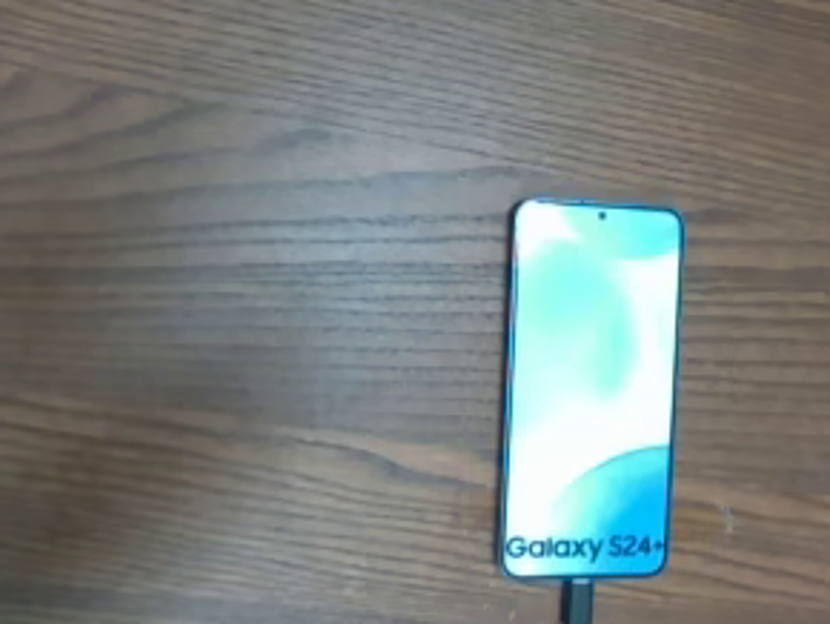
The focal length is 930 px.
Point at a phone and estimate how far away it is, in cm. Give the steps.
Position in the image: (599, 253)
Endpoints: (583, 576), (598, 204)
Size in pixels = sqrt((598 - 583)^2 + (576 - 204)^2) = 372 px
True size ≈ 15.5 cm
Distance = focal length * true size / size in pixels = 930 * 15.5 / 372 = 38.8 cm
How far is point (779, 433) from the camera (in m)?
0.415
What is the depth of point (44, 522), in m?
0.356
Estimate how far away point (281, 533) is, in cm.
37.4
